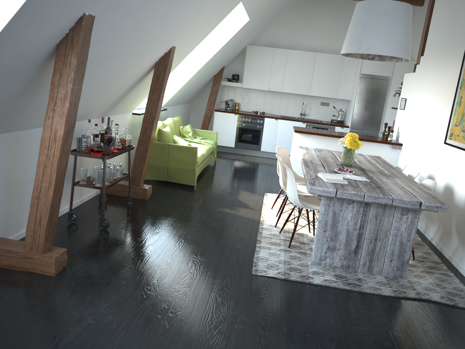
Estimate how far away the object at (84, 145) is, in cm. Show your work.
Opposite edges: (83, 134), (83, 152)
Real size ~ 17.2 cm
Size in the image = 152 - 134 = 18 px
Focal length ~ 400 px
Depth = focal length * real size / size in the image = 400 * 17.2 / 18 = 382.2 cm
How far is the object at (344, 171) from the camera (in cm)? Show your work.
Opposite edges: (334, 169), (353, 171)
Real size ~ 18.9 cm
Size in the image = sqrt((353 - 334)**2 + (171 - 169)**2) = 19 px
Depth = focal length * real size / size in the image = 400 * 18.9 / 19 = 397.9 cm
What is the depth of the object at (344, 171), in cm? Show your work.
Opposite edges: (335, 170), (354, 172)
Real size ~ 19.6 cm
Size in the image = sqrt((354 - 335)**2 + (172 - 170)**2) = 19 px
Depth = focal length * real size / size in the image = 400 * 19.6 / 19 = 412.6 cm
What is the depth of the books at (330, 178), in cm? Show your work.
Opposite edges: (317, 174), (347, 183)
Real size ~ 28.4 cm
Size in the image = sqrt((347 - 317)**2 + (183 - 174)**2) = 31 px
Depth = focal length * real size / size in the image = 400 * 28.4 / 31 = 366.5 cm
